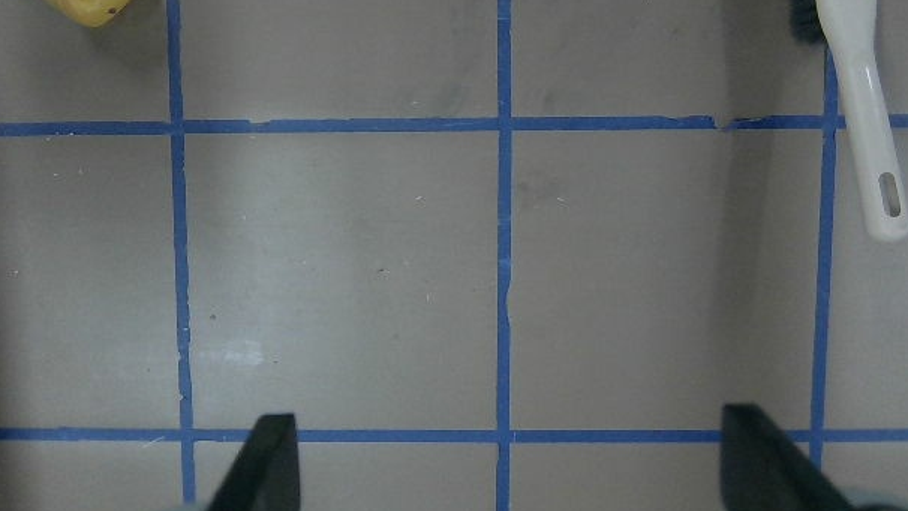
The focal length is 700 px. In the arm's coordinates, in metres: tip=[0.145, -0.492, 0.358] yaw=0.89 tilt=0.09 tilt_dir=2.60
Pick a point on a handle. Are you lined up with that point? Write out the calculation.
Handle: pixel (860, 90)
Spot straight below the gripper: (479, 245)
Gap right in the image ≈ 0.245 m
Gap up in the image ≈ 0.102 m
Image right, in the arm's axes = (cos(yaw), sin(yaw)) = (cos(0.89), sin(0.89)) = (0.629, 0.777)
Image up, in the arm's axes = (-sin(yaw), cos(yaw)) = (-0.777, 0.629)
Move = gap right × image right + gap up × image up = 0.245 × (0.629, 0.777) + 0.102 × (-0.777, 0.629) = (0.075, 0.255) m
Goal = tip + move = (0.145, -0.492) + (0.075, 0.255) = (0.220, -0.237) m
Length of the move = √(0.075² + 0.255²) = 0.266 m
Lined up (within 0.02 m)? 0.266 ≥ 0.02, so no
